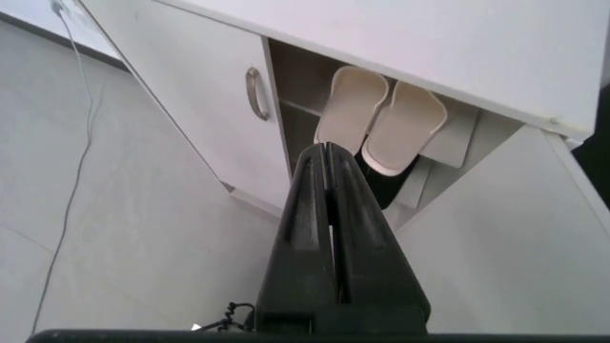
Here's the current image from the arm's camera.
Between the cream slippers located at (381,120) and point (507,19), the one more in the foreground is point (507,19).
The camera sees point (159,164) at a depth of 1232mm.
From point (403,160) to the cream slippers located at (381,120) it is 76mm.
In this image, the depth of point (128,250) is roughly 1144mm.
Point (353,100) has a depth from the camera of 527mm.
